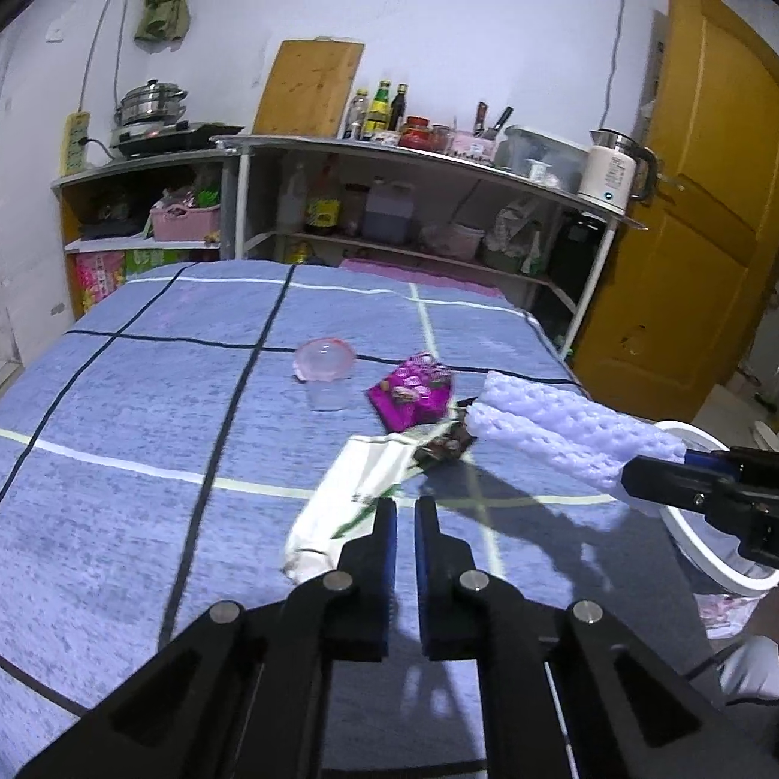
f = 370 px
The magenta snack packet measures fifty-eight millimetres across.
The camera's distance to the white kettle comes out to six hundred seventy-eight millimetres.
Looking through the camera, the magenta snack packet is about two hundred fifty-five millimetres away.
